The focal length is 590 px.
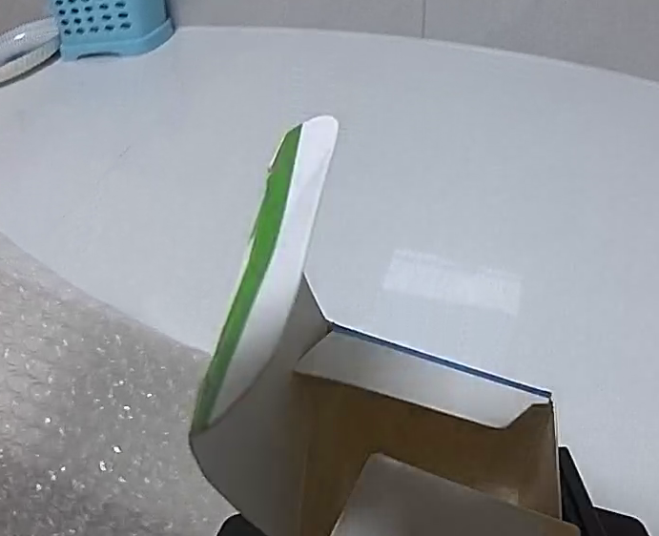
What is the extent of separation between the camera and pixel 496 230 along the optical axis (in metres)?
0.38

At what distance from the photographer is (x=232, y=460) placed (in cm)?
7.5

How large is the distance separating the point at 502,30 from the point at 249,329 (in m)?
0.59

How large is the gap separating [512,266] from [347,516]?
0.29m

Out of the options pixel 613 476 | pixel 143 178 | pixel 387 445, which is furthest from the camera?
pixel 143 178

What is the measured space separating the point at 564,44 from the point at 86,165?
482mm

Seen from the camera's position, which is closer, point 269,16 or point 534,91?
point 534,91

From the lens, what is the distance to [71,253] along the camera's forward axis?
405 millimetres

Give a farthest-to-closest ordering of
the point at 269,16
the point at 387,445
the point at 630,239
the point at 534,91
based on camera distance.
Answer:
1. the point at 269,16
2. the point at 534,91
3. the point at 630,239
4. the point at 387,445

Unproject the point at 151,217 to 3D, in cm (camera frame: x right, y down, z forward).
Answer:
(-13.3, -3.8, 42.3)

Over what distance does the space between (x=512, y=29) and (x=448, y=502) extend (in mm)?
583

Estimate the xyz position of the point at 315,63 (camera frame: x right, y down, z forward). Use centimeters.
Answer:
(-2.0, -21.1, 58.4)

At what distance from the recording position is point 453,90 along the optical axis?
52.5 cm

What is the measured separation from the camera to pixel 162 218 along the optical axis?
420mm

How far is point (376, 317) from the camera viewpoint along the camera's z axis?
1.097 ft

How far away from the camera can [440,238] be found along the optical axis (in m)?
0.38

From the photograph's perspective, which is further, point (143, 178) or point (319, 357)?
point (143, 178)

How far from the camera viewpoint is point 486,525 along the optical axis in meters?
0.08

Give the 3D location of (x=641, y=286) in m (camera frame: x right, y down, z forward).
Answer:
(0.195, 0.009, 0.333)

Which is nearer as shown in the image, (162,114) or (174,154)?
(174,154)

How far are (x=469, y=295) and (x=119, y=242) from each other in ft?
0.81

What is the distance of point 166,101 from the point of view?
560 millimetres

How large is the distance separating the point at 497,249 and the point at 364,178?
11.8cm
